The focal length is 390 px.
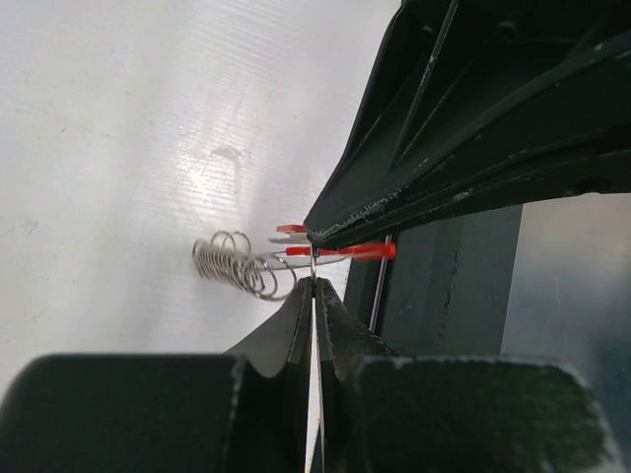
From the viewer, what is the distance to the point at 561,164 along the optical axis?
91 mm

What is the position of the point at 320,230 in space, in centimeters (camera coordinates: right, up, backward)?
(0.1, 0.4, -12.7)

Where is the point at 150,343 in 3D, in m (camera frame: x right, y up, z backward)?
(-0.118, -0.071, -0.271)

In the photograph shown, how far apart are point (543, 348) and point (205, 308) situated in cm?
32.8

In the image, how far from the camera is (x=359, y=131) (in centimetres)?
12.6

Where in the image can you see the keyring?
(237, 264)

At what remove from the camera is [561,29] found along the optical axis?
0.086m

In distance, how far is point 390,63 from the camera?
122mm

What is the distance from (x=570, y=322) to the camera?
15.55 inches

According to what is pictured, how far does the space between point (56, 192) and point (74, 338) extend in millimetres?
98

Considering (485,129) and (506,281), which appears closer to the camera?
(485,129)

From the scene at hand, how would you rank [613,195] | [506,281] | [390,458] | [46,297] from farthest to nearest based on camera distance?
[613,195], [506,281], [46,297], [390,458]

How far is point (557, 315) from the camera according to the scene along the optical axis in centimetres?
39.0

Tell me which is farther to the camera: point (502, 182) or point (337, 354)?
point (502, 182)

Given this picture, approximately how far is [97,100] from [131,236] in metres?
0.098

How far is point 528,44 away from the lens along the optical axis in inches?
3.68

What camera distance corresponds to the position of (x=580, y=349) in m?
0.399

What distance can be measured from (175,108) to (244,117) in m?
0.050
